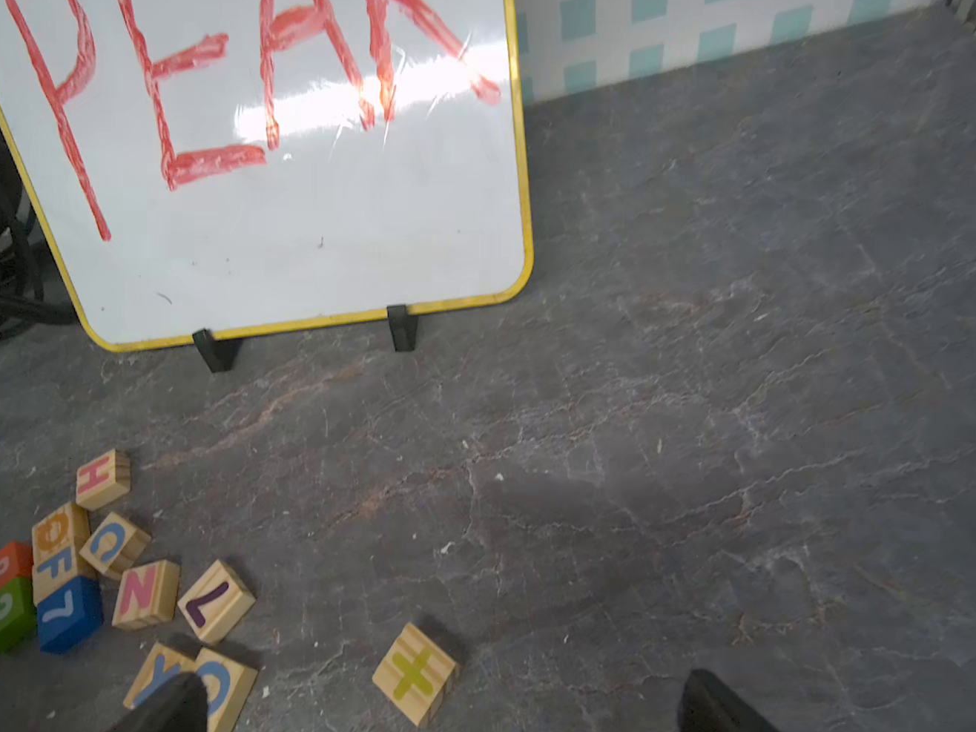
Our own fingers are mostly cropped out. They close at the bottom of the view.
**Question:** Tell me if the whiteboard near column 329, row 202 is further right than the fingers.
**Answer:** no

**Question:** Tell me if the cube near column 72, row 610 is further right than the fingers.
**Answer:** no

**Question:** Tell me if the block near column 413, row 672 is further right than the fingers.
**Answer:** no

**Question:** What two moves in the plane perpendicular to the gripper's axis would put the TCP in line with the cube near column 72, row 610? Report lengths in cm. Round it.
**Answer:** Move the gripper 22 centimetres left and 14 centimetres down.

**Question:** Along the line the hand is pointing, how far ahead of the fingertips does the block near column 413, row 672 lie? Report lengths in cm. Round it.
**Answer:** Still 10 centimetres.

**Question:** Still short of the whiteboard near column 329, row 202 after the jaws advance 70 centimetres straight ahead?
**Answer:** no

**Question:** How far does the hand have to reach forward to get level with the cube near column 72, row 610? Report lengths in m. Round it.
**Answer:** Roughly 0.16 metres ahead of the tips.

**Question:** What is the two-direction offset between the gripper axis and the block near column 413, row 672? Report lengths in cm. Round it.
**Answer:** Move 2 centimetres left and 11 centimetres down.

